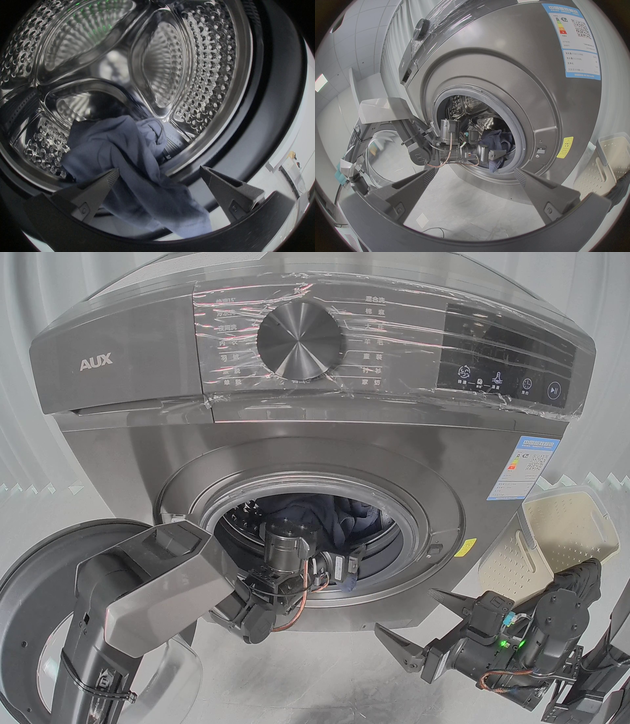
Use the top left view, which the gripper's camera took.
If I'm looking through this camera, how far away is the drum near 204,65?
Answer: Estimated at 203 millimeters.
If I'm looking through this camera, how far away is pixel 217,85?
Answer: Estimated at 191 millimeters.
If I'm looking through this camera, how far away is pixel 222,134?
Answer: Estimated at 102 millimeters.
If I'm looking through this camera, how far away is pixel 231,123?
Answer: Estimated at 94 millimeters.
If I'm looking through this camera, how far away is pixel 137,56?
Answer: Estimated at 176 millimeters.
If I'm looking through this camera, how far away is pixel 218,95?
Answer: Estimated at 195 millimeters.
